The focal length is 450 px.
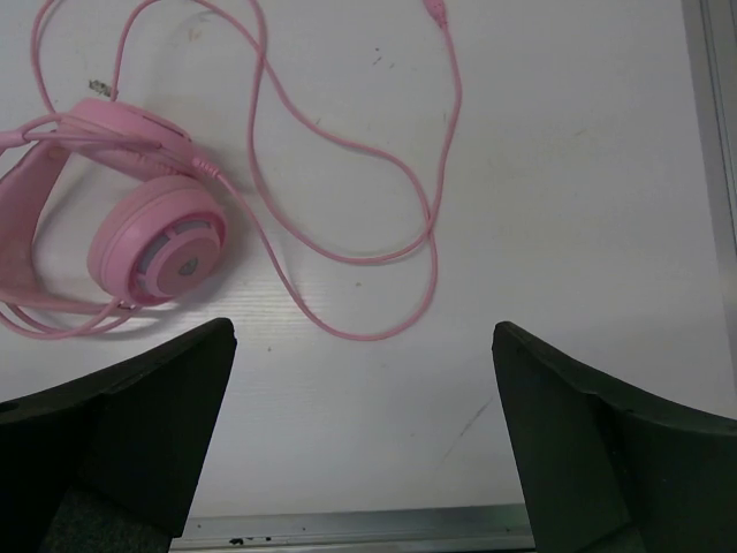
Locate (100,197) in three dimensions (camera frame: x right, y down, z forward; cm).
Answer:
(-25.4, -6.9, 40.9)

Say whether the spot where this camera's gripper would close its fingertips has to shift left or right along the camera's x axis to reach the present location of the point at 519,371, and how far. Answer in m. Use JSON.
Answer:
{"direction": "right", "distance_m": 0.044}

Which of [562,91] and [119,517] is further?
[562,91]

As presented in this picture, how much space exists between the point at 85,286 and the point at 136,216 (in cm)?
14.4

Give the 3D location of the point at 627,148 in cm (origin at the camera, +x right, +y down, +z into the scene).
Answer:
(22.9, -11.5, 41.2)

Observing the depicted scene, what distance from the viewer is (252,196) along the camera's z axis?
409 mm

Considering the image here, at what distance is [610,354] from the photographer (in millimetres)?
389

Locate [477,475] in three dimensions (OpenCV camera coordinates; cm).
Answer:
(8.3, 17.0, 37.8)

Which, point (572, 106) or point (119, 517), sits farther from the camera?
point (572, 106)

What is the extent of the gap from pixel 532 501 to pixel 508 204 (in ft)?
1.072

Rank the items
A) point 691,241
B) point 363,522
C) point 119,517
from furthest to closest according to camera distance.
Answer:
point 691,241 > point 363,522 > point 119,517

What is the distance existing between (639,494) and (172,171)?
13.94 inches

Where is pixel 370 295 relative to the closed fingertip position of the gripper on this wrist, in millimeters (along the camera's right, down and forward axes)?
(-2, 0, 248)

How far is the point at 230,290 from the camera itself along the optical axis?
1.306 ft

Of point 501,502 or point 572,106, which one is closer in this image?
point 501,502

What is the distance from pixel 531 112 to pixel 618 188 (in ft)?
0.347

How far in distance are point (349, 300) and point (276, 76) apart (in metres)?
0.221

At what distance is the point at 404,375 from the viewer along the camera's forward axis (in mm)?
388

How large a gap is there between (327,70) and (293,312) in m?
0.228

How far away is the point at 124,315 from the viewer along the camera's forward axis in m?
0.394

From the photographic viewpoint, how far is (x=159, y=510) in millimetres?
100

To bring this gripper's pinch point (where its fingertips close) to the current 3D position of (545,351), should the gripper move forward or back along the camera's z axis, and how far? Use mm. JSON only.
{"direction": "back", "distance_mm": 37}

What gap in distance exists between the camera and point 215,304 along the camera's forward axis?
1.301ft

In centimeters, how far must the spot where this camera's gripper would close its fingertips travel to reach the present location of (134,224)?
22.9

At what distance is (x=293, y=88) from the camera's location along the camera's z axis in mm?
421

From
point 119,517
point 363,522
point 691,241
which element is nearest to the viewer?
point 119,517

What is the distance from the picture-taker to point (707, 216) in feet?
1.330
